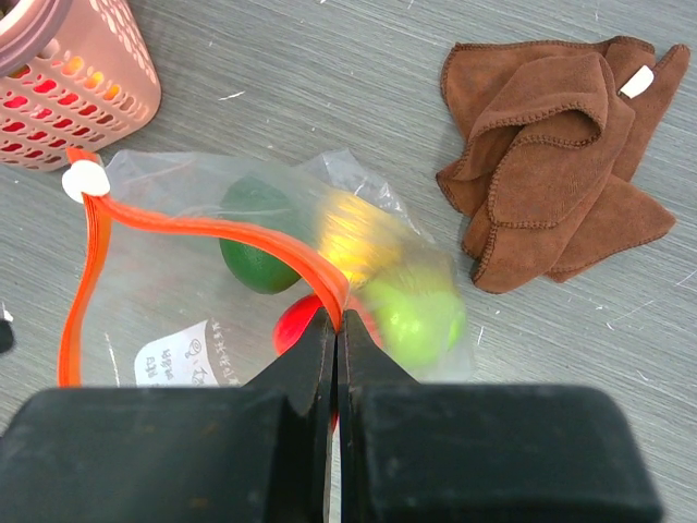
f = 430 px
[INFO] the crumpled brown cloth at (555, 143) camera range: 0.312 metres
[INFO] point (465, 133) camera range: 0.375 metres
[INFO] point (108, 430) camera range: 0.033 metres
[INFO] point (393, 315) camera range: 0.304 metres
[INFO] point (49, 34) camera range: 0.231 metres
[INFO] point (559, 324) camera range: 0.365 metres
